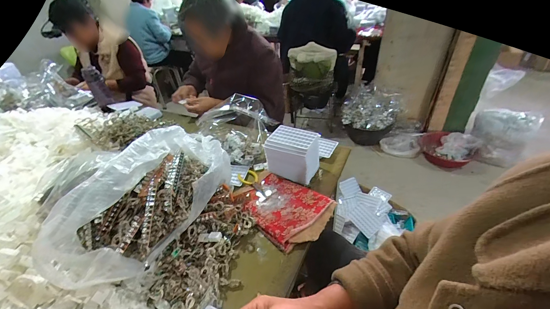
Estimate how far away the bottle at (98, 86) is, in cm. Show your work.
Opposite edges: (87, 67), (108, 104)
Real size ~ 20.5 cm
Size in pixels = sqrt((108 - 87)**2 + (104 - 67)**2) = 43 px
Focal length ~ 240 px
Depth = focal length * real size / size in pixels = 240 * 20.5 / 43 = 114.4 cm
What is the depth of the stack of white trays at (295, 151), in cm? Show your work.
Opposite edges: (293, 127), (293, 181)
Real size ~ 15.6 cm
Size in pixels = 181 - 127 = 54 px
Depth = focal length * real size / size in pixels = 240 * 15.6 / 54 = 69.3 cm
